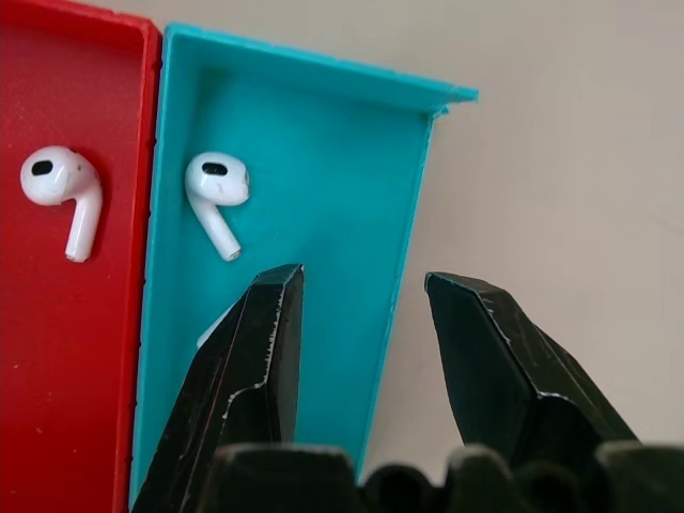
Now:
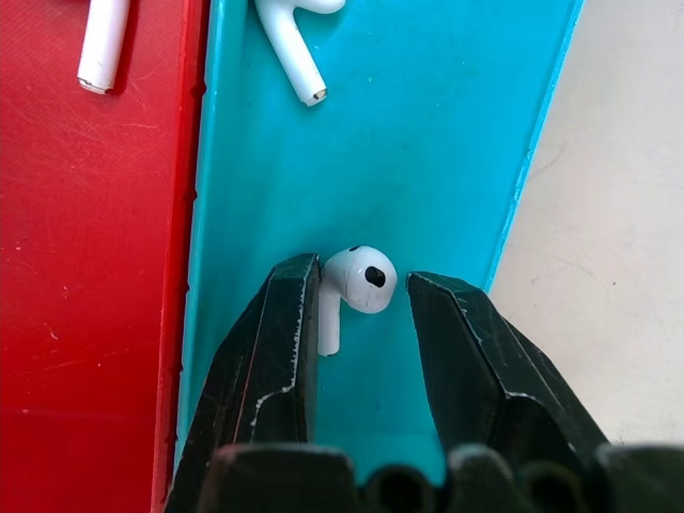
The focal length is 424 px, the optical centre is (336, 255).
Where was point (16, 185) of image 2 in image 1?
[17, 322]
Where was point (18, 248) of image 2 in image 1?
[15, 366]
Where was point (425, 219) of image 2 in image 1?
[321, 334]
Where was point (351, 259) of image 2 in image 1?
hidden
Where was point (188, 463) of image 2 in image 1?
on the gripper
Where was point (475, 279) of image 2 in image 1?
[365, 376]
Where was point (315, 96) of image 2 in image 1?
[233, 255]
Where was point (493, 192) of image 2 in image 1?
[372, 312]
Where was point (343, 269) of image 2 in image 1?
hidden
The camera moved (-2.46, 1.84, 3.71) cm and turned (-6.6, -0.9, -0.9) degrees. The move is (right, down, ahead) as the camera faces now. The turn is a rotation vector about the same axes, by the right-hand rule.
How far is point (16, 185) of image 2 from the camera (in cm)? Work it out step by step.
Match in image 1: (17, 322)
Lens distortion: small
Corrected for the turn = (17, 322) rotated by (6.6, 0.9, 0.9) degrees = (30, 267)
Parallax in y = 267 - 185 = 82 px
Pixels from centre = 267 - 255 = 12 px
Depth = (focal length · move down - pixels from centre · move ahead) / parallax = (424 · 1.84 - 12 · 3.71) / 82 = (780.16 - 44.52) / 82 = 735.64 / 82 = 9.0 cm
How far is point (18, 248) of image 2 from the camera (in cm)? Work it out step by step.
Match in image 1: (15, 366)
Lens distortion: small
Corrected for the turn = (15, 366) rotated by (6.6, 0.9, 0.9) degrees = (31, 309)
Parallax in y = 309 - 248 = 61 px
Pixels from centre = 309 - 255 = 54 px
Depth = (focal length · move down - pixels from centre · move ahead) / parallax = (424 · 1.84 - 54 · 3.71) / 61 = (780.16 - 200.34) / 61 = 579.82 / 61 = 9.5 cm
